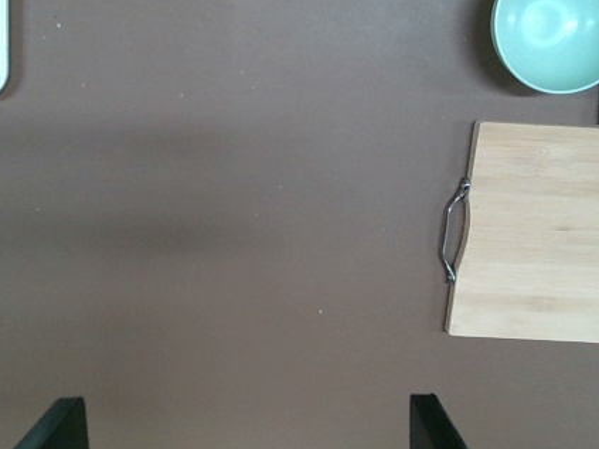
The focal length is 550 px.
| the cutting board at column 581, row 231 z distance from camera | 58.6cm |
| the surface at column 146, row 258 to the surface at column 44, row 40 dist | 24.3cm |
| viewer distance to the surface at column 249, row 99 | 54.5cm |
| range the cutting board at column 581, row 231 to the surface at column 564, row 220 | 2.4cm |
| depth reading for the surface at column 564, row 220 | 58.2cm |
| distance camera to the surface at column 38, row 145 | 55.2cm |
